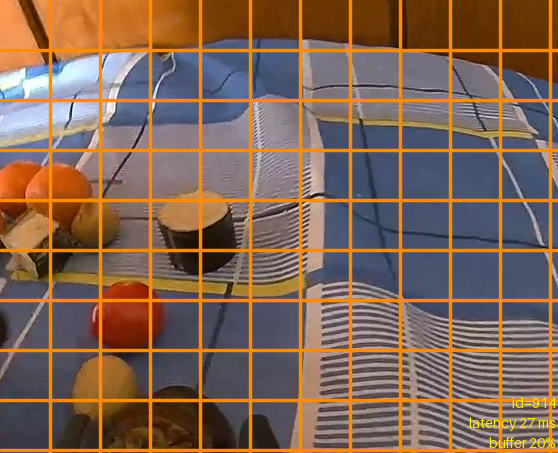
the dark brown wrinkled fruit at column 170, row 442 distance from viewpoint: 11cm.
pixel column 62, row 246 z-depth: 21cm.
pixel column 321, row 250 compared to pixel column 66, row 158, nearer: Pixel column 321, row 250.
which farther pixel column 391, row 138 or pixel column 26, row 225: Pixel column 391, row 138.
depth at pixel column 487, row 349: 16cm.
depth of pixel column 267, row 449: 9cm.
